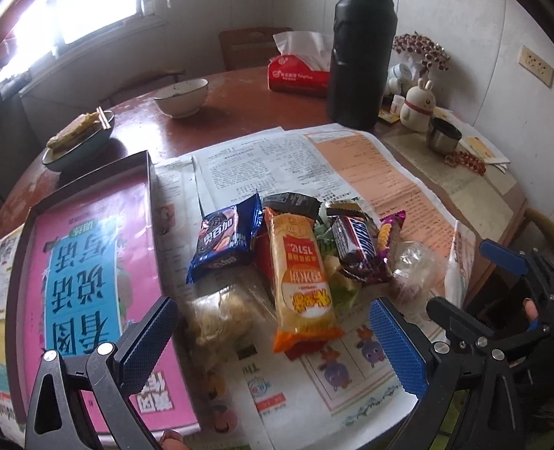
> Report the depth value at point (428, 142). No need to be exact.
0.35 m
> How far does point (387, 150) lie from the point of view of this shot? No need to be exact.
0.32 m
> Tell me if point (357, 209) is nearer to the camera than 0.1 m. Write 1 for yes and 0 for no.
0
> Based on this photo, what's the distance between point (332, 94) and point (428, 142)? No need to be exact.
0.20 m
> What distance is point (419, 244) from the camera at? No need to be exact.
0.18 m
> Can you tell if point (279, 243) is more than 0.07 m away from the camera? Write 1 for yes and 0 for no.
1
